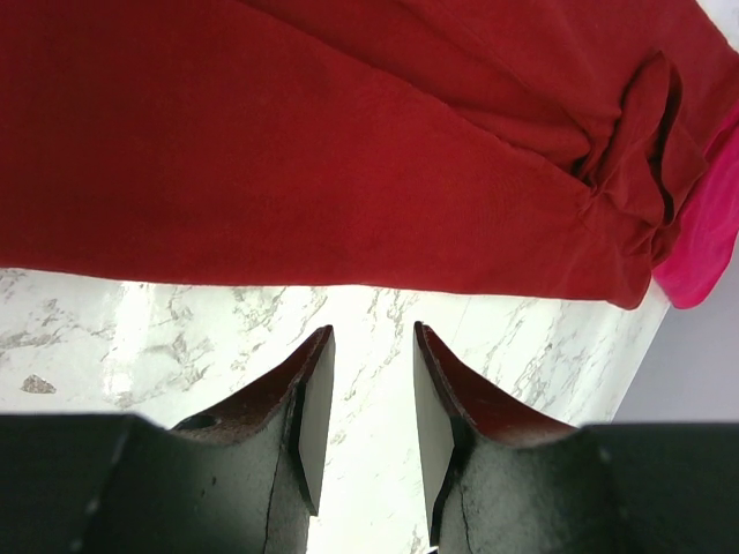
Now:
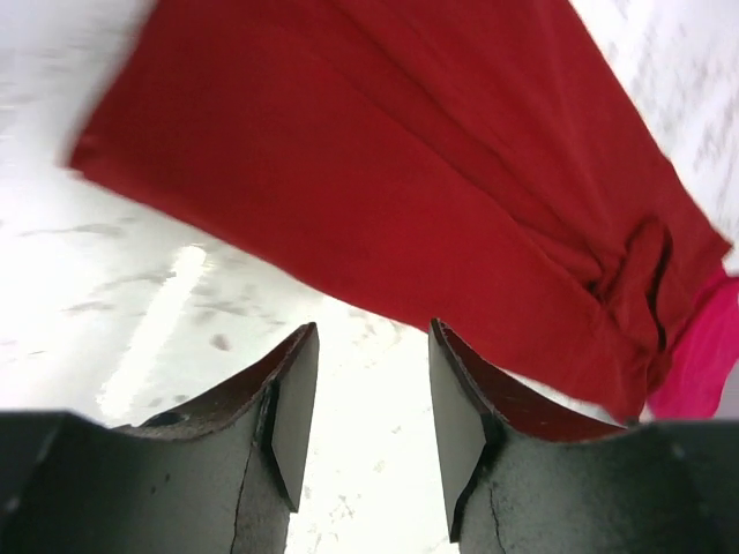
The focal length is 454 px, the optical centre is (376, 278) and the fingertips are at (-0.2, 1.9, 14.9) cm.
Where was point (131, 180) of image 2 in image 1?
out of view
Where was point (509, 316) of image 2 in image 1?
[471, 233]
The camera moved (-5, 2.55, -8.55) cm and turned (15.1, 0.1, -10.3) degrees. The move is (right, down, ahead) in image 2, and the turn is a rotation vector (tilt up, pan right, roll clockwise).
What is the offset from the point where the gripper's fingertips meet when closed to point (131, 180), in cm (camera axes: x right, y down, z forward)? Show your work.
In image 1: out of view, so can't triangulate
Depth by eye: about 17.5 cm
Right of the camera: about -9.6 cm
Down from the camera: about -3.8 cm
From the fingertips = (right, down, depth) - fingertips = (-9.6, -3.8, 17.5) - (-0.2, 1.9, 14.9) = (-9.4, -5.7, 2.6) cm
Between the fingers? no
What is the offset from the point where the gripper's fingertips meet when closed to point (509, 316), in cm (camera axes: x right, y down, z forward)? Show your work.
In image 1: (471, 233)
Lens distortion: small
Without the rotation = (471, 233) rotated by (-15.1, -0.1, 10.3) degrees = (467, 371)
Shift in y = 371 - 316 = 55 px
Pixels from centre = 371 - 278 = 93 px
Depth = (focal length * move down - pixels from centre * move ahead) / shift = (454 * 2.55 - 93 * (-8.55)) / 55 = (1157.7 - (-795.15)) / 55 = 1952.85 / 55 = 35.5 cm
Right of the camera = (x - centre x) * depth / focal length = (509 - 376) * 35.5 / 454 = 10.4 cm
Down from the camera = (y - centre y) * depth / focal length = (316 - 278) * 35.5 / 454 = 3.0 cm
From the fingertips = (right, down, depth) - fingertips = (10.4, 3.0, 35.5) - (-0.2, 1.9, 14.9) = (10.6, 1.1, 20.6) cm
Between the fingers? no
